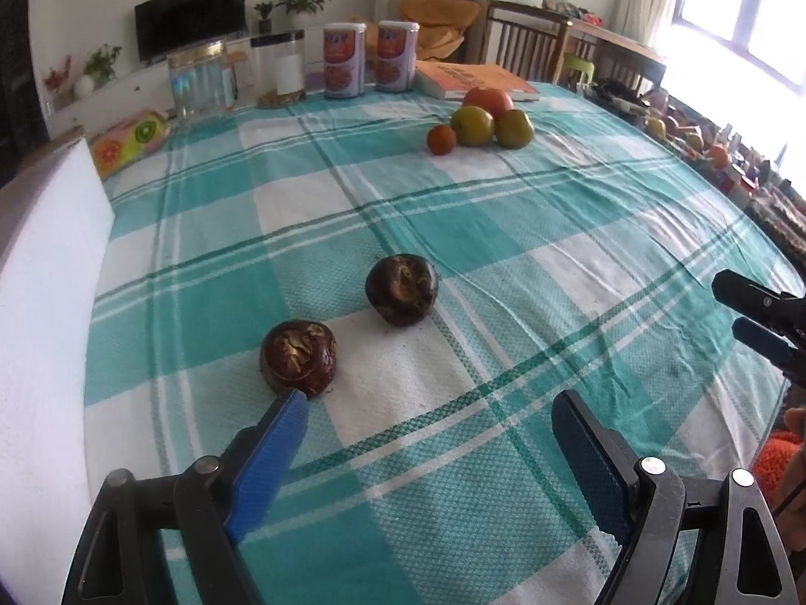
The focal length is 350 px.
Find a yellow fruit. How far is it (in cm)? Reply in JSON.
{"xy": [472, 124], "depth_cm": 35.3}
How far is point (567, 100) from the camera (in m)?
0.598
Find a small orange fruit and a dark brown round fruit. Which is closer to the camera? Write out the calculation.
Small orange fruit: at (441, 137), depth ≈ 33.9 cm
Dark brown round fruit: at (400, 286), depth ≈ 19.4 cm
Depths: 19.4 < 33.9
Closer: dark brown round fruit
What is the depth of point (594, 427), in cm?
8.6
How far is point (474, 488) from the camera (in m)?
0.147
